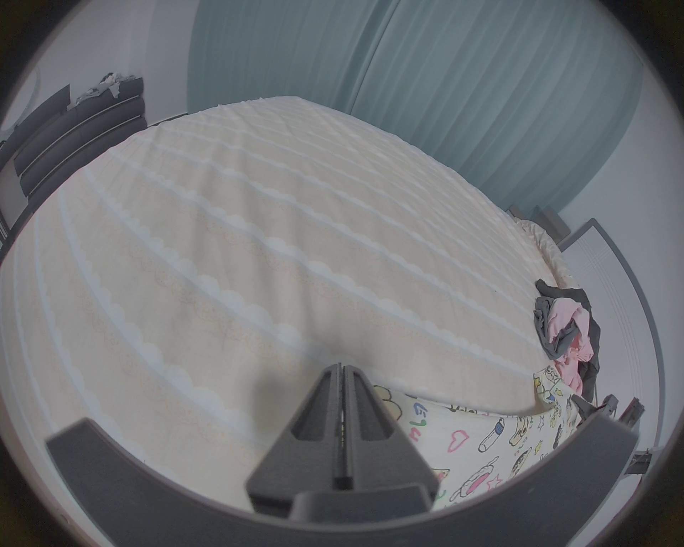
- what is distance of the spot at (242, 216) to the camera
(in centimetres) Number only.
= 20
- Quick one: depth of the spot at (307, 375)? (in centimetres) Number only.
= 13
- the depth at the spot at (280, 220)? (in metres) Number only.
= 0.21
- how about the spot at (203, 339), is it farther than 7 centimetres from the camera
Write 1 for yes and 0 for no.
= 1
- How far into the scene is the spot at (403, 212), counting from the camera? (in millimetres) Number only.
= 326
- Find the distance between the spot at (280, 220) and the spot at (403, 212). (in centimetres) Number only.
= 23
